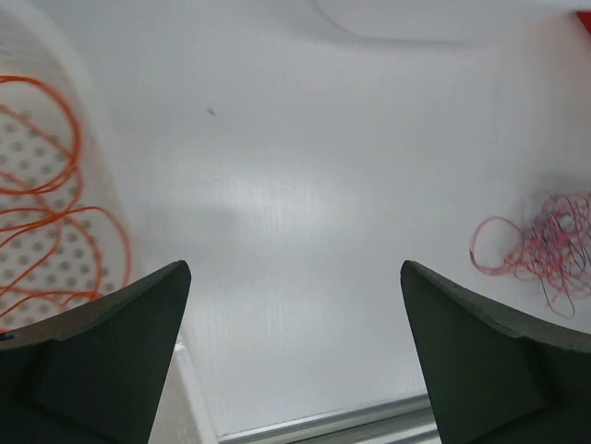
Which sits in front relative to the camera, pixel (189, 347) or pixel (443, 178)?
Pixel (189, 347).

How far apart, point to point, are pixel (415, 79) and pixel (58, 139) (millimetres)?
302 mm.

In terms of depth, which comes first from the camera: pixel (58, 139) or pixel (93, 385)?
Pixel (93, 385).

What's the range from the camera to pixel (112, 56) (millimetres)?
250 mm.

